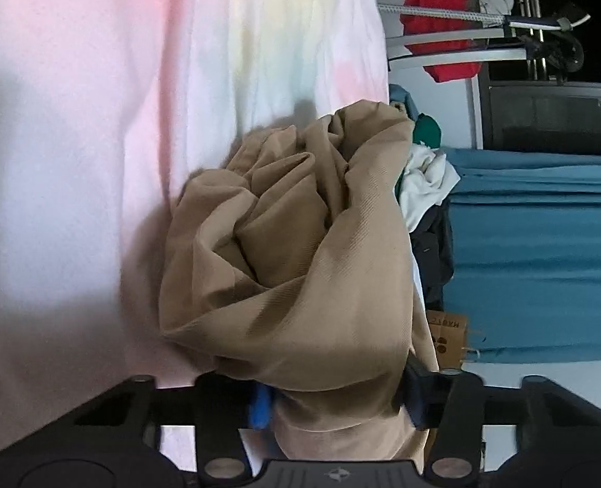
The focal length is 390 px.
Tell me by how much the surface at <469, 247> is farther from the camera than the surface at <497, 168>. -> approx. 0.9 ft
Camera distance of the surface at <487, 115>? -> approx. 4.9 ft
Distance of the surface at <560, 335> from the lens? -> approx. 6.1 ft
In this image, which is closer: the surface at <494, 214> or the surface at <542, 460>? -> the surface at <542, 460>
Under 0.1 ft from the camera, the surface at <44, 33>? (Y/N) -> N
